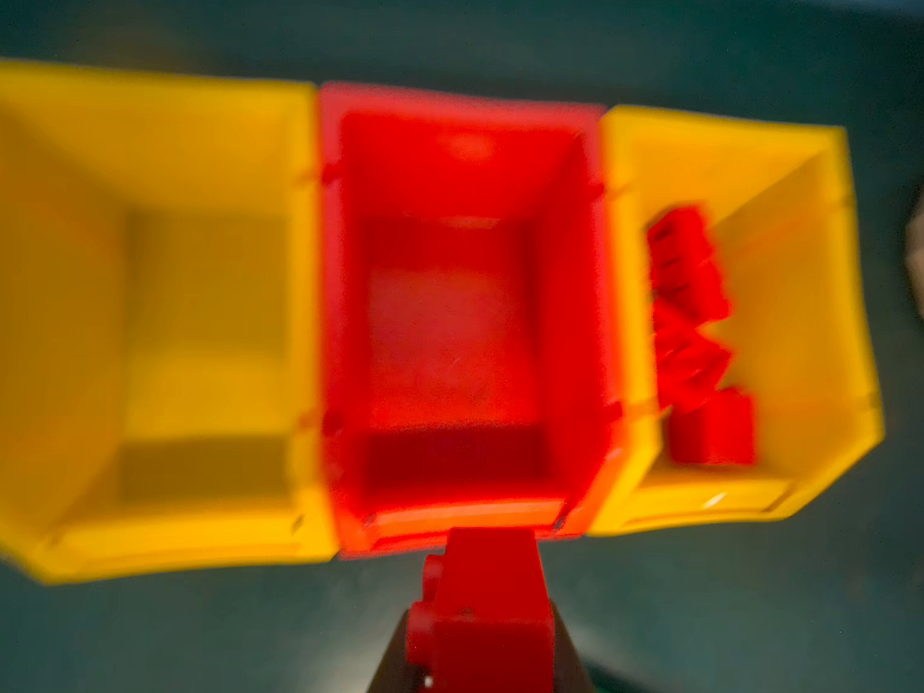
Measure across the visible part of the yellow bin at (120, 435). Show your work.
Actual size ≈ 19.0 cm
Edges: (122, 574), (159, 74)
Apparent size = √((159 − 122)² + (574 − 74)²) = 501 px
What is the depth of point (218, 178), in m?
0.197
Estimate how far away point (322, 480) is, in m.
0.147
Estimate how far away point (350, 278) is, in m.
0.170
